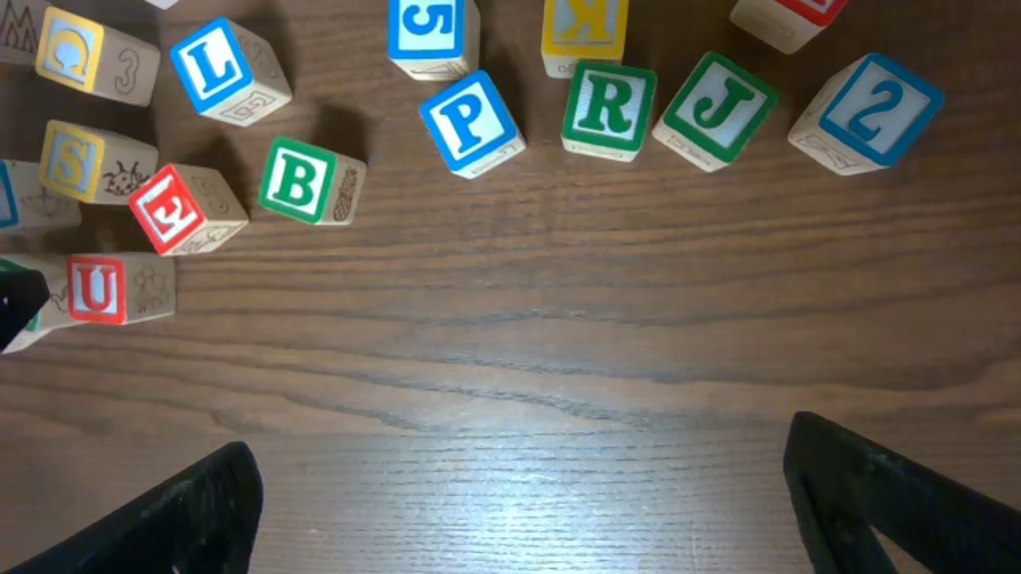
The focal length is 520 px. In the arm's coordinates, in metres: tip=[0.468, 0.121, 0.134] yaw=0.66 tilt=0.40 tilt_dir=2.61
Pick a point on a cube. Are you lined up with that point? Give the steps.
Cube: pixel (870, 112)
Where the gripper would land: (555, 345)
Gap right in the picture: about 0.109 m
Gap up in the picture: about 0.089 m
Picture right, in the arm's axes = (cos(yaw), sin(yaw)) = (cos(0.66), sin(0.66)) = (0.790, 0.613)
Picture up, in the arm's axes = (-sin(yaw), cos(yaw)) = (-0.613, 0.790)
Move = gap right * picture right + gap up * picture up = 0.109 * (0.790, 0.613) + 0.089 * (-0.613, 0.790) = (0.032, 0.137) m
Target = tip + move = (0.468, 0.121) + (0.032, 0.137) = (0.500, 0.258) m
Length of the move = sqrt(0.032^2 + 0.137^2) = 0.141 m
Lined up (within 0.02 m)? 0.141 >= 0.02, so no
